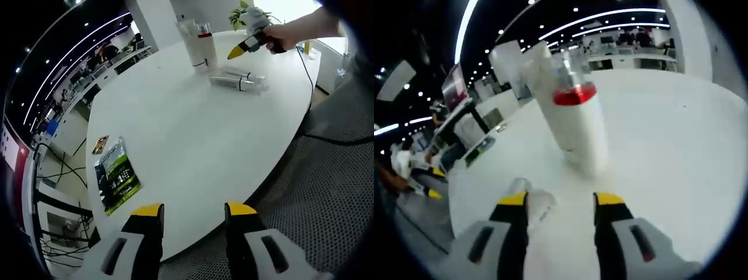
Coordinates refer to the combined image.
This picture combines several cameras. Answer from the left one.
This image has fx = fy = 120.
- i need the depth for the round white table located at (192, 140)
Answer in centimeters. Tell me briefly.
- About 21.3cm from the camera.
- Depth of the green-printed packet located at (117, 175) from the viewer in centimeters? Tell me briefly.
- 21.5cm or so.
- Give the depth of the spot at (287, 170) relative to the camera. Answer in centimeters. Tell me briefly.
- Approximately 14.4cm.
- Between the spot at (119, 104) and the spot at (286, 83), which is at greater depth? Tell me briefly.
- the spot at (119, 104)
